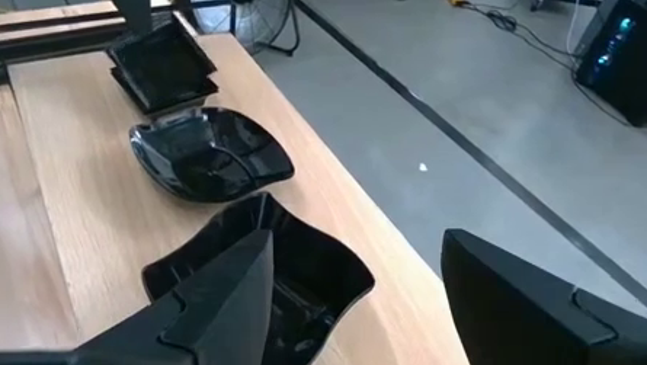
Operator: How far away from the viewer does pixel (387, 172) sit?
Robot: Its depth is about 73 in.
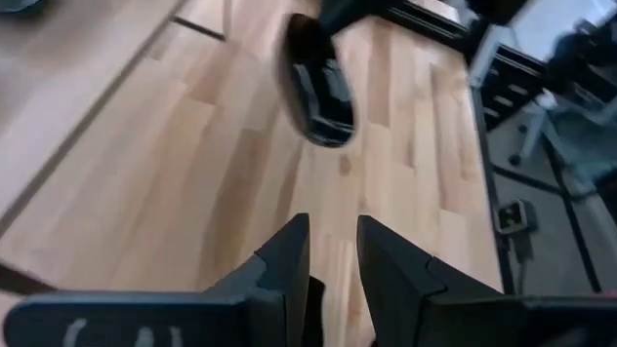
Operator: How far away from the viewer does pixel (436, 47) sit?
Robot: Its depth is about 28 in.
